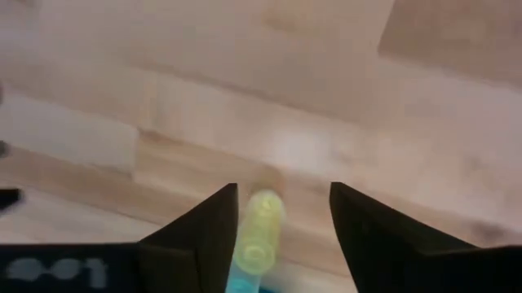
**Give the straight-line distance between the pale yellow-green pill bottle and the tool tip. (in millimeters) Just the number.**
45

